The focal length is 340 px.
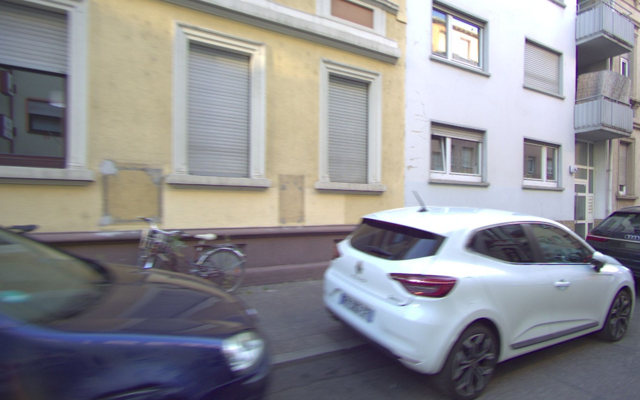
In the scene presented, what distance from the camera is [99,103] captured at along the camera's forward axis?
4.76 m

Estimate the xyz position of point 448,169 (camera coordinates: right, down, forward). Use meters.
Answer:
(3.10, -0.70, 8.26)

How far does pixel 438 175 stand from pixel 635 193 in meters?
10.7

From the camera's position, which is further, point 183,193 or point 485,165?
point 485,165

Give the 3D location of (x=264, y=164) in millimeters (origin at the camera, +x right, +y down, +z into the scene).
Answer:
(-947, -585, 5880)

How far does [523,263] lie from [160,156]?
483cm

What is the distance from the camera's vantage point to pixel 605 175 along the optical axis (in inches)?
462

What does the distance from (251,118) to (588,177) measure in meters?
12.4

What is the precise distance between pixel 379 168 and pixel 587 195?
9622 mm

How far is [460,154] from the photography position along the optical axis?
9.16 metres

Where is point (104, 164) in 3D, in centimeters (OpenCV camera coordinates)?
(-295, -46, 477)

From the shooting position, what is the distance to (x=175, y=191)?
523 cm

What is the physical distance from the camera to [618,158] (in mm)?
12779

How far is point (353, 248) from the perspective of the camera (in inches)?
132

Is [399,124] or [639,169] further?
[639,169]

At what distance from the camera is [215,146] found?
5631 mm

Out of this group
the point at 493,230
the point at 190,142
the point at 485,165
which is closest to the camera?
the point at 493,230

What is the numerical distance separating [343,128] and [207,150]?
2.67 meters

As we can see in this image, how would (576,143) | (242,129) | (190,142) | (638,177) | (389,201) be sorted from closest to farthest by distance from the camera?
(190,142), (242,129), (389,201), (576,143), (638,177)

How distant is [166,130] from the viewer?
16.8 feet

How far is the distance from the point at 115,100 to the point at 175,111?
2.51 ft

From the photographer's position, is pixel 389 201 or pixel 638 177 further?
pixel 638 177

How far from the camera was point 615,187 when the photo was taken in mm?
12661
